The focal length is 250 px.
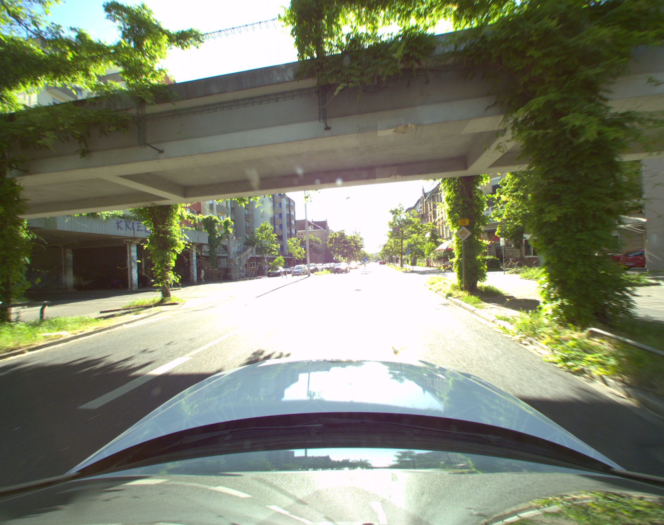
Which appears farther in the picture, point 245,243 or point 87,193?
point 245,243

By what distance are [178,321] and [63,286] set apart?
2767 centimetres

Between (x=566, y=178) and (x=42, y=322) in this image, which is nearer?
(x=566, y=178)

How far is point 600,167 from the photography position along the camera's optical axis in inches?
170

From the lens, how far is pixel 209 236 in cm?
3353

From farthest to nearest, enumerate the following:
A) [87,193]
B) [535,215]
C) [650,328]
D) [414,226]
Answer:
1. [414,226]
2. [87,193]
3. [535,215]
4. [650,328]

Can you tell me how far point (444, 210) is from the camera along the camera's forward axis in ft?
31.3

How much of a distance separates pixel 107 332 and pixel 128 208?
7.97 metres

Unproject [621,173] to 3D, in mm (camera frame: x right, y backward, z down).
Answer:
(4872, -4256, -1473)

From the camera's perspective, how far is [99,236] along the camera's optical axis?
21.4 metres

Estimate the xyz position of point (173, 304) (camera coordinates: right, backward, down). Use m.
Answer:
(-7.81, -11.91, 2.07)

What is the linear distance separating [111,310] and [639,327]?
16077 millimetres

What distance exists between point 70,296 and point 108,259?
13704 millimetres

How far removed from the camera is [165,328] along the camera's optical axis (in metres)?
6.75

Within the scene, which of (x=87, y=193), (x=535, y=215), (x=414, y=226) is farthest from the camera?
(x=414, y=226)

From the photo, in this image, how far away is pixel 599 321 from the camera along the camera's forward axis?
174 inches

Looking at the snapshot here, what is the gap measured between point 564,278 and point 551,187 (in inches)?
66.4

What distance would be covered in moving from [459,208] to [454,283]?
312cm

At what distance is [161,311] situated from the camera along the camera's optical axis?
9519mm

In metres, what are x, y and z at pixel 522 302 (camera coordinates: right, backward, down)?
(5.51, -7.35, 1.22)

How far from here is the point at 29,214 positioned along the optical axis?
747 centimetres

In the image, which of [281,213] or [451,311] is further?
[281,213]

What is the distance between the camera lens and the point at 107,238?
22530mm
